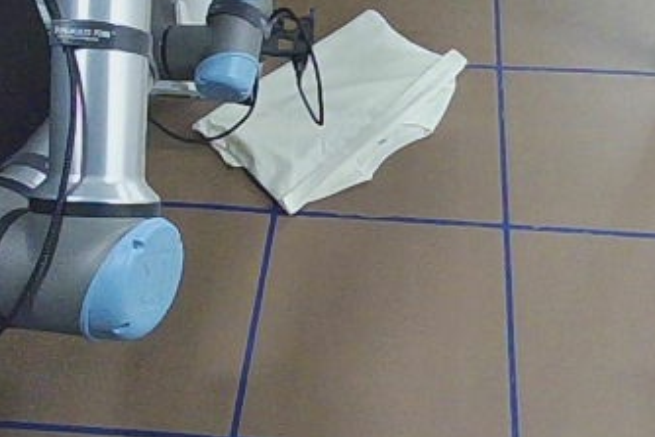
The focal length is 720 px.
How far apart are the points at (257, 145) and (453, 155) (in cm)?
35.5
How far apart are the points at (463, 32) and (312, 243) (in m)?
0.612
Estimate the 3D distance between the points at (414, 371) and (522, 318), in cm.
19.4
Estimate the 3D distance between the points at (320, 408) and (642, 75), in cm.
92.9
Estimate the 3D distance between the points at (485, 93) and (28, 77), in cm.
83.5
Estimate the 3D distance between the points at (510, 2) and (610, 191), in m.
0.534
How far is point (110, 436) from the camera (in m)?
1.023
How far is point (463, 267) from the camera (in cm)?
118.7
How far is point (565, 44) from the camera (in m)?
1.504
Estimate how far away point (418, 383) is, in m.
1.069
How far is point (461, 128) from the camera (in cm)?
136.4
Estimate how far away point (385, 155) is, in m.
1.318
